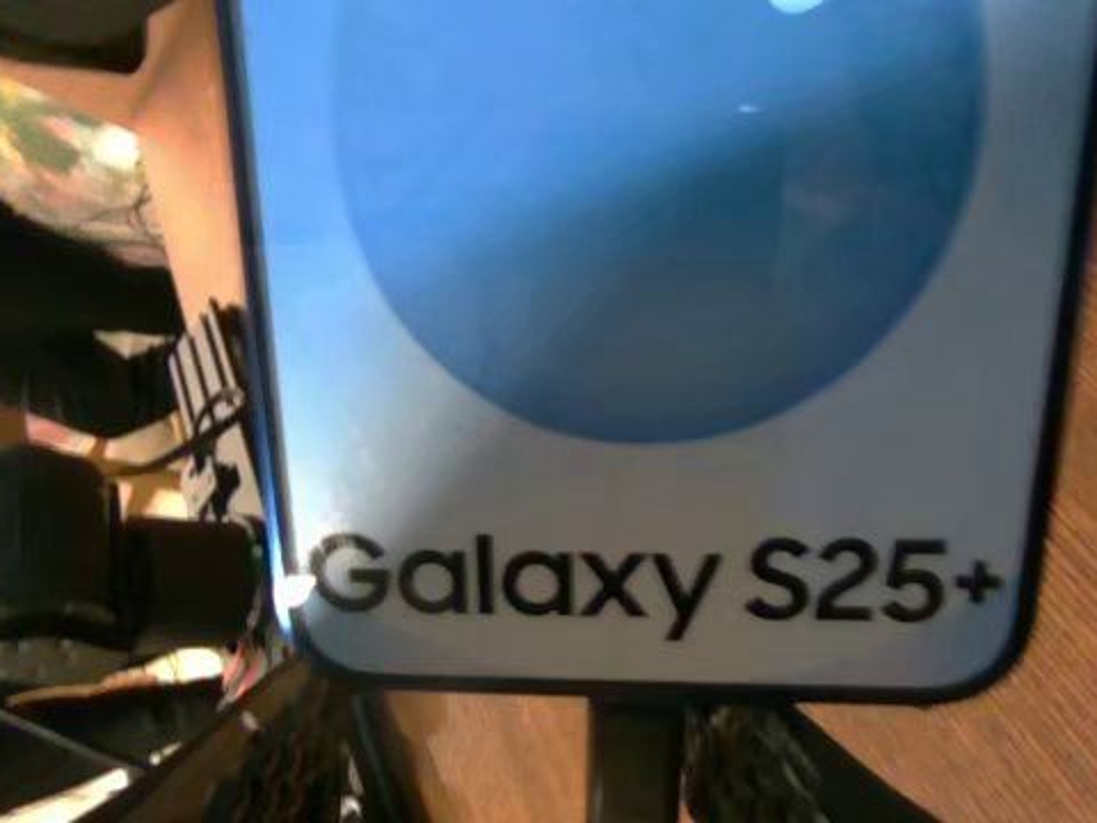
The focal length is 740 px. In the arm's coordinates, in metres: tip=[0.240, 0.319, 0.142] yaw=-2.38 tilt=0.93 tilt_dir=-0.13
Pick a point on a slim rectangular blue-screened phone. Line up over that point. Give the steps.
Slim rectangular blue-screened phone: pixel (663, 236)
Spot straight below the gripper: (522, 682)
Error right in the picture ≈ 0.036 m
Error up in the picture ≈ 0.040 m
Picture right, in the arm's axes = (cos(yaw), sin(yaw)) = (cos(-2.38), sin(-2.38)) = (-0.724, -0.690)
Picture up, in the arm's axes = (-sin(yaw), cos(yaw)) = (0.690, -0.724)
Move = error right × picture right + error up × picture up = 0.036 × (-0.724, -0.690) + 0.040 × (0.690, -0.724) = (0.002, -0.054) m
Goal = tip + move = (0.240, 0.319) + (0.002, -0.054) = (0.242, 0.265) m
Length of the move = √(0.002² + (-0.054)²) = 0.054 m
Lined up before moving (within 0.02 m)? 0.054 ≥ 0.02, so no
